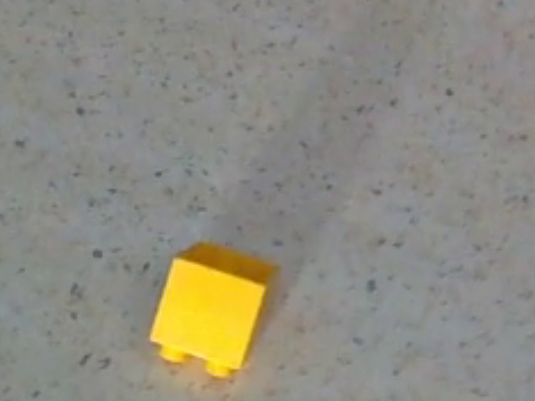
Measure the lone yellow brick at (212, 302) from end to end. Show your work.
Actual size ≈ 3.8 cm
Edge pixels: (193, 359), (230, 249)
Apparent size = √((230 − 193)² + (359 − 249)²) = 116 px
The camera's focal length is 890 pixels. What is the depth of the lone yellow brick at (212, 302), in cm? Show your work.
Distance from the camera = focal length × actual size / apparent size = 890 × 3.8 / 116 = 29.2 cm
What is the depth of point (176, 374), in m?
0.292
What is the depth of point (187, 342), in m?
0.285
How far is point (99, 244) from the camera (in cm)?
31.8
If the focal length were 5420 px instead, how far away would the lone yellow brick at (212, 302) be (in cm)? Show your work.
Distance from the camera = focal length × actual size / apparent size = 5420 × 3.8 / 116 = 177.6 cm
